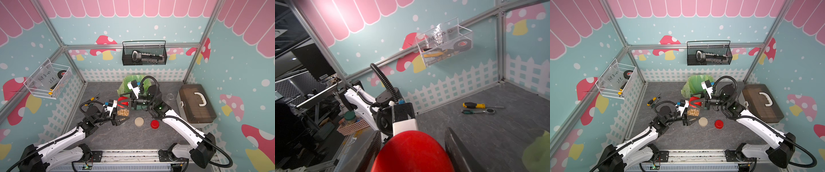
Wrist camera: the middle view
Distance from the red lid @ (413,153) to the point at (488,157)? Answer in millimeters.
around 466 mm
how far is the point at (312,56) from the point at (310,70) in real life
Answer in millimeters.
around 95 mm
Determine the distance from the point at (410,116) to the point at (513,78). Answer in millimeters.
around 837 mm
